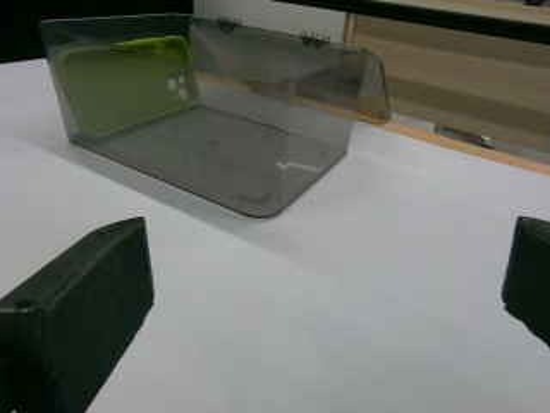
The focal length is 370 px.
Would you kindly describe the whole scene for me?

A transparent, smoky grey container with small hinges stands on a white tabletop, and a yellow-green phone case leans inside it. Two dark gripper fingers reach in from the left and right sides. Beyond the table's edge, there are beige and dark surfaces in the background.

Could you estimate how far the box near (205, 129) is from the camera? Answer in cm. Number only.

25.3

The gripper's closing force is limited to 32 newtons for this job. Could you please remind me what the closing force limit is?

The closing force limit is 32 newtons.

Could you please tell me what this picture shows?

A see-through grey container with a green phone case in it sits on a white surface, with two dark gripper fingers at the edges of the view.

Tell me how far into the scene the spot at (195, 19) sits, measured from the camera. Answer in cm. Number only.

41.4

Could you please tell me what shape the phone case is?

It is a rectangle with rounded corners.

